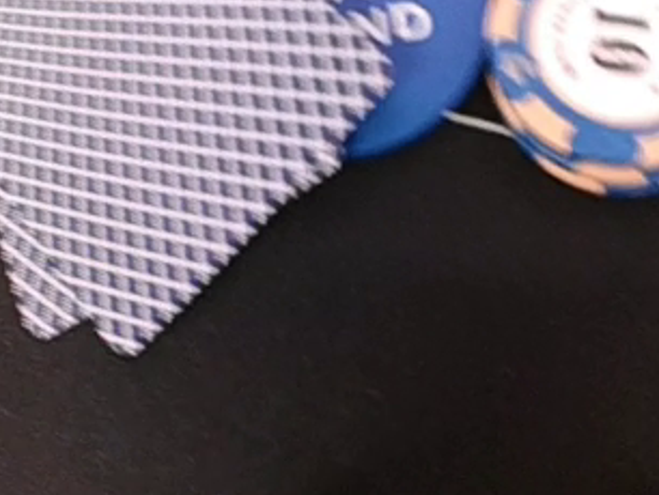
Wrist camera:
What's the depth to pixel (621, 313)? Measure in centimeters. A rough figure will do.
10
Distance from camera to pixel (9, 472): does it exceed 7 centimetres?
yes
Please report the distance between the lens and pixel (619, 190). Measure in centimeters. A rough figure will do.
10
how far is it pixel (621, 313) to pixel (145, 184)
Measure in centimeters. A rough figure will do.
8
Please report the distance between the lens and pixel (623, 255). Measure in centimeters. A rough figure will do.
10
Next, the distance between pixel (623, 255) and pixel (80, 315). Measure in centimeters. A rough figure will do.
9
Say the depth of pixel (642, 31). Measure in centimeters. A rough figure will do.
10
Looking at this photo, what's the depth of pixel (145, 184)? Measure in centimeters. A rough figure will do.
12
